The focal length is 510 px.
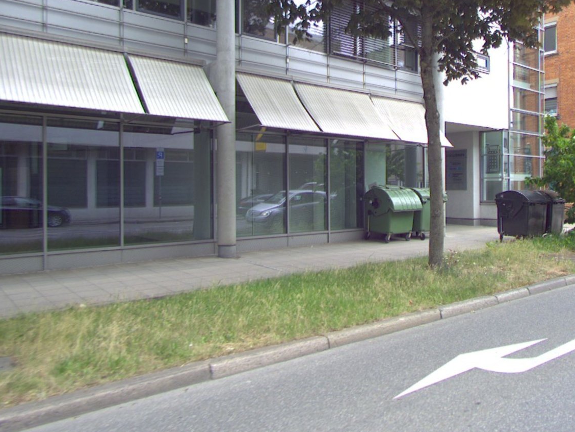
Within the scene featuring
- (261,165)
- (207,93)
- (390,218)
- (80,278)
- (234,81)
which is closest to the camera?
(80,278)

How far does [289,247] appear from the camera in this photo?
12.1m

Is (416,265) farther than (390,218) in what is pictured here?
No

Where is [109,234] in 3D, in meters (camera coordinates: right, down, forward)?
(-5.42, 0.51, 15.92)

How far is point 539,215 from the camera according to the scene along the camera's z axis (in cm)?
1366

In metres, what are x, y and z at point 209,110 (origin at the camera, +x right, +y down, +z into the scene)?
(-1.51, -1.99, 9.88)

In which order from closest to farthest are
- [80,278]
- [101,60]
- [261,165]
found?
[80,278] < [101,60] < [261,165]

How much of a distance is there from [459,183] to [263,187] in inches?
408

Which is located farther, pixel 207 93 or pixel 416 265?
pixel 207 93

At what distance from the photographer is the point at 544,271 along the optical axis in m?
8.75

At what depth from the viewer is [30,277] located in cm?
866

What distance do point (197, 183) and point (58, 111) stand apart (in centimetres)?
342

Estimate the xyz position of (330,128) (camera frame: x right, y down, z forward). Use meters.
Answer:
(1.00, -1.94, 11.59)

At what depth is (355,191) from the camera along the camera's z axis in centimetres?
1449

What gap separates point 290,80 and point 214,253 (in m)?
4.40

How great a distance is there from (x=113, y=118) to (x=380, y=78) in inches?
307

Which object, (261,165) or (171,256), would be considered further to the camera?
(261,165)

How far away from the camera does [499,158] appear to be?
22827 millimetres

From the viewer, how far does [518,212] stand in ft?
44.2

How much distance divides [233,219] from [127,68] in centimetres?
362

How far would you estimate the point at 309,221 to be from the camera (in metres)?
13.5

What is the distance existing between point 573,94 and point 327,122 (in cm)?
1898

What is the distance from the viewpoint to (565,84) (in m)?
24.8
